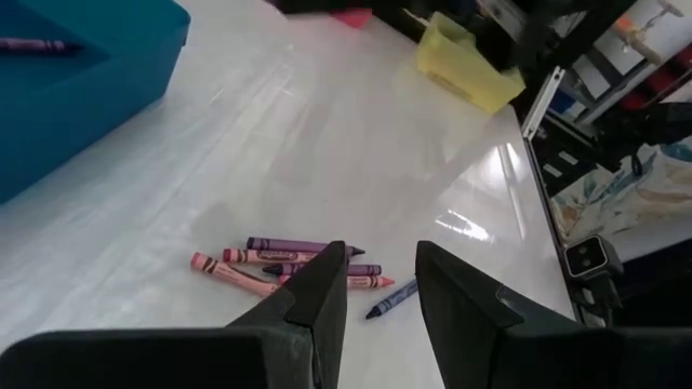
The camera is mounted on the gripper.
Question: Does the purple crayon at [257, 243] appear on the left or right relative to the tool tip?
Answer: left

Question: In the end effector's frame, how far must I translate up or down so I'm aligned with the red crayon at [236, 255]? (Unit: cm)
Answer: down by 5.5 cm

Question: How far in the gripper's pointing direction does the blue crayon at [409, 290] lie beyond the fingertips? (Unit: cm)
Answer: 13.9 cm

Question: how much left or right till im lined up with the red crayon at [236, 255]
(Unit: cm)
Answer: left by 8.3 cm

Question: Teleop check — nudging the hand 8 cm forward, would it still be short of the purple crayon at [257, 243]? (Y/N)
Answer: Y

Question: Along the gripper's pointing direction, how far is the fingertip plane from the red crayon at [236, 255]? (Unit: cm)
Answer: 10.1 cm

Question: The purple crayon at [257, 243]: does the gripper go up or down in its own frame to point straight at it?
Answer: down

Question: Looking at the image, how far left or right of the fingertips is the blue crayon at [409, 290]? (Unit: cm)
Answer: right by 3.7 cm

